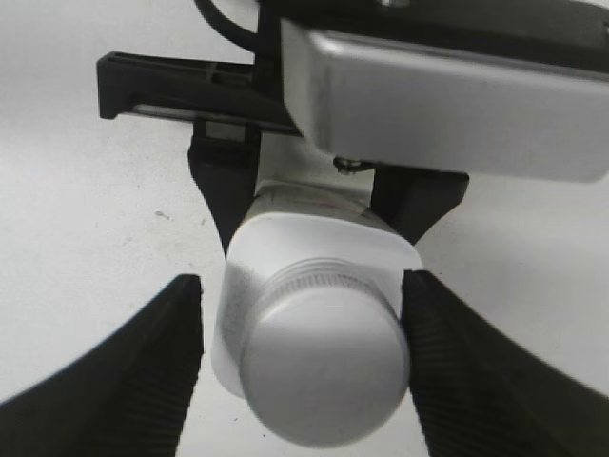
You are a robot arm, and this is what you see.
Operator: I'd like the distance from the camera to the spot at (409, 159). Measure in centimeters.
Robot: 8.3 centimeters
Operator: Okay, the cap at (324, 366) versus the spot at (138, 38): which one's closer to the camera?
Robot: the cap at (324, 366)
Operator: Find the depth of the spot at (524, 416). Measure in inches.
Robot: 2.5 inches
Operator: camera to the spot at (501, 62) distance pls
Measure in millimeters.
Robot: 73 millimeters
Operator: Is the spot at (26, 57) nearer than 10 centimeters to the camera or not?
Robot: no
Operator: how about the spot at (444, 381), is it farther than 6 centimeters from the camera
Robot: yes
